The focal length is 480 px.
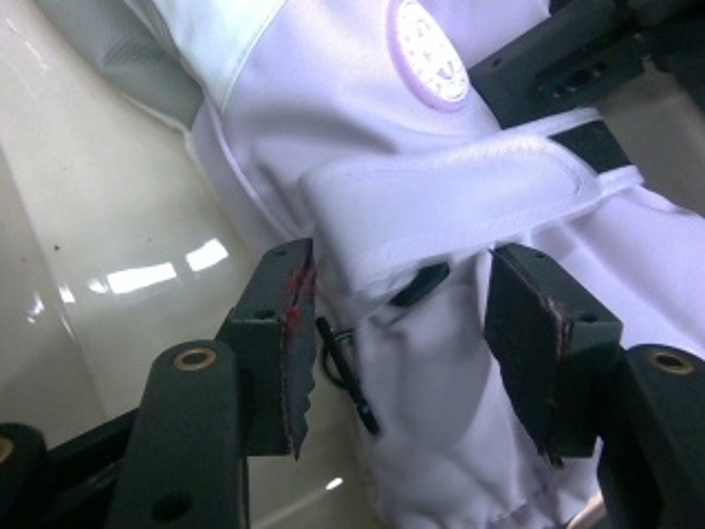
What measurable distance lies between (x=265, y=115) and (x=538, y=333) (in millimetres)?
69

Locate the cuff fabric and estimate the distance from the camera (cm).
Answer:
[355,100], 9.9 cm

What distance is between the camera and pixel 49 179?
0.164 metres

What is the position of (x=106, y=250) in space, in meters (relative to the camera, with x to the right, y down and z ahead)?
(-0.083, -0.005, 0.162)

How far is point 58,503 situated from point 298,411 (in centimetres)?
3.5

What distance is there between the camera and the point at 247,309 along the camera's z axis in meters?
0.075

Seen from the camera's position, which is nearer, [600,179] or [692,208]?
[600,179]

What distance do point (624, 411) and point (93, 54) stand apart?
19.0 centimetres

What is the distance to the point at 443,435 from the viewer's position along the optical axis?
0.086 metres

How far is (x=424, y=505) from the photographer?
0.089 m

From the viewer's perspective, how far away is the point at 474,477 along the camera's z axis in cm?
8.5

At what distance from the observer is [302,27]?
0.347ft

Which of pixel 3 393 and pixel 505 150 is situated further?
pixel 3 393

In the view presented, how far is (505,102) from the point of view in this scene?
123 millimetres

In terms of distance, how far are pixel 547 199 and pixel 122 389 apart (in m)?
0.134

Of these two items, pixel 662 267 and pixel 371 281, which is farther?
pixel 662 267

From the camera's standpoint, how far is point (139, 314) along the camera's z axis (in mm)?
158

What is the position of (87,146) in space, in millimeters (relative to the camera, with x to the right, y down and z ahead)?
(-95, -42, 172)
